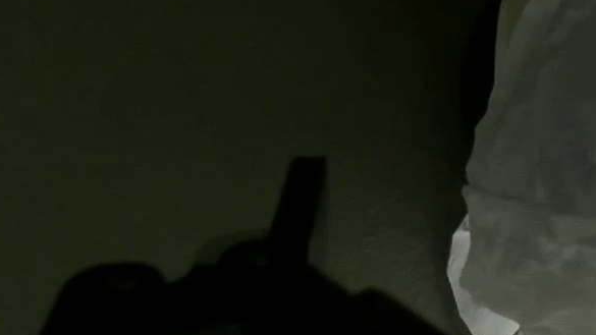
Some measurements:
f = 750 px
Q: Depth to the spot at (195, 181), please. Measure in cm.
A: 52.9 cm
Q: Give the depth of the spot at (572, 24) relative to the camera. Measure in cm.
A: 18.9 cm
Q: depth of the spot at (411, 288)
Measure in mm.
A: 574 mm
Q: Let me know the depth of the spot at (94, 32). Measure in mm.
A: 510 mm
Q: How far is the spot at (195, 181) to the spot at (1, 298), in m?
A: 0.137 m
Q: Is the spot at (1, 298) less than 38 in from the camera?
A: yes
